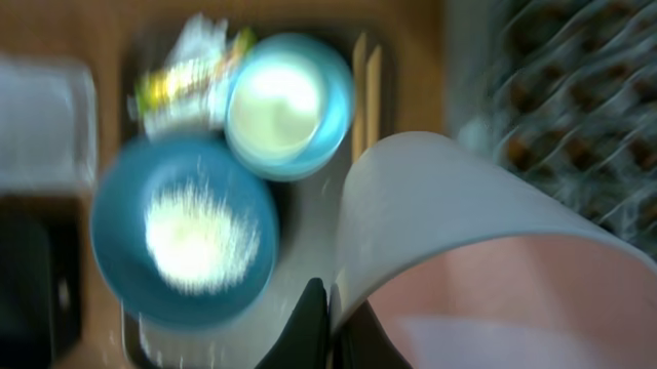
What's the minimum gripper opening that fits around the light-blue bowl at pixel (156, 167)? -> 19.5 cm.
What's the depth to the light-blue bowl at pixel (156, 167)? -> 36.3 cm.
